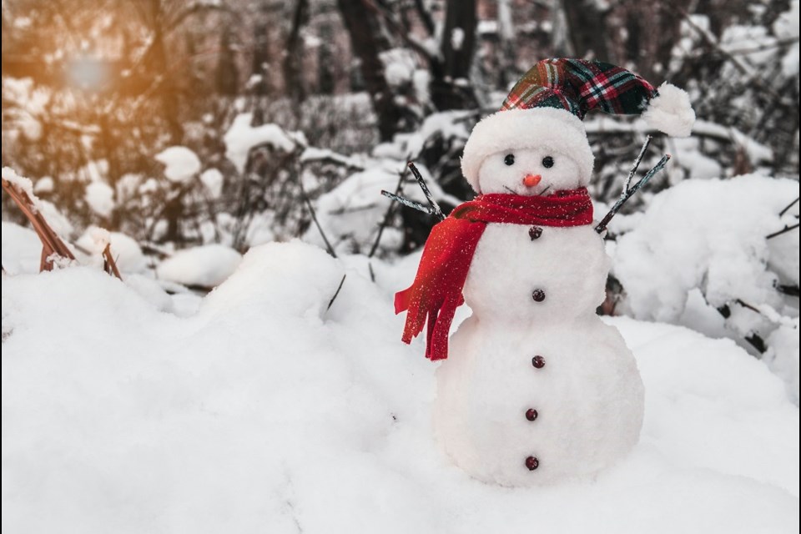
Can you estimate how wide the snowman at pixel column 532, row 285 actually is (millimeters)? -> 150 mm
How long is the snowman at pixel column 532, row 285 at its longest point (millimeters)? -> 349 mm
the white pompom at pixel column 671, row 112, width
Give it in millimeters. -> 45 mm
